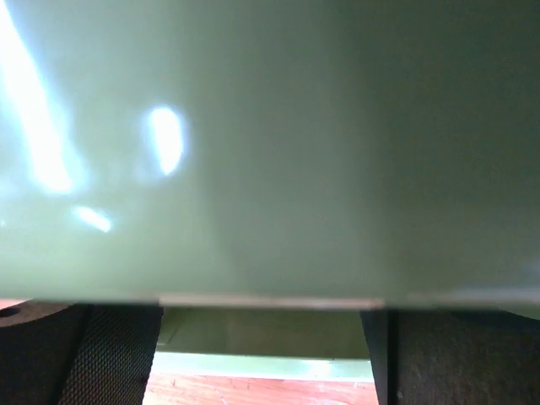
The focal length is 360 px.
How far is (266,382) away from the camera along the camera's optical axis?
238mm

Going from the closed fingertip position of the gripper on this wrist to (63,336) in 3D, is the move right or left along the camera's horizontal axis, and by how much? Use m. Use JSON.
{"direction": "left", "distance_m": 0.037}

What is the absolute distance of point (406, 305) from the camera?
0.288 ft

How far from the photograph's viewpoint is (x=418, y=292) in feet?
0.29

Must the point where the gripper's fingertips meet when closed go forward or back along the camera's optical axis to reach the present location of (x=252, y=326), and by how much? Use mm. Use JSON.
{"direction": "forward", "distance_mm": 19}

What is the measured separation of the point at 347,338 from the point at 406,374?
7.5 cm

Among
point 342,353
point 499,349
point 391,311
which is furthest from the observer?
point 342,353

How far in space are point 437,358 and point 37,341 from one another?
72 millimetres

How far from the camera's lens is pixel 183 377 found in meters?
0.25

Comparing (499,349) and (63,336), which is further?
(63,336)

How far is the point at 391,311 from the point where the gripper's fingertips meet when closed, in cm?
6.5

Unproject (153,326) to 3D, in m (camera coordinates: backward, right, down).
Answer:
(-0.121, -0.038, 0.041)

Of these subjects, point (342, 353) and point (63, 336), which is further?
point (342, 353)

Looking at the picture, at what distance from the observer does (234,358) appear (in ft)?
0.51

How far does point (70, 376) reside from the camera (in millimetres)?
73

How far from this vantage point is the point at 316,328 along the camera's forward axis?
6.42 inches

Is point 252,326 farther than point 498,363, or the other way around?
point 252,326

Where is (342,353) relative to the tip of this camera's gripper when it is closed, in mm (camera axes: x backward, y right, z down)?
(0, 33, 44)

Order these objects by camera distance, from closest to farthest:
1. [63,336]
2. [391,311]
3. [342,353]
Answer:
[63,336]
[391,311]
[342,353]

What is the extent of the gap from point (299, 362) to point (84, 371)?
94 millimetres

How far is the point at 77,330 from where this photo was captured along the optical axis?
0.245 ft

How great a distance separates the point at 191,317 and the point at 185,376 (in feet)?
0.32

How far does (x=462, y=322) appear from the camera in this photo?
0.211 ft

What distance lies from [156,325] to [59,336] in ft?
0.19

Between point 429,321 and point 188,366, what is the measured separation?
0.12 meters

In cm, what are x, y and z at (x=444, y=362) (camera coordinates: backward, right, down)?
(-6.5, 3.2, 2.9)

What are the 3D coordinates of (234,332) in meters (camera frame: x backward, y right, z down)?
(-0.165, -0.016, 0.059)
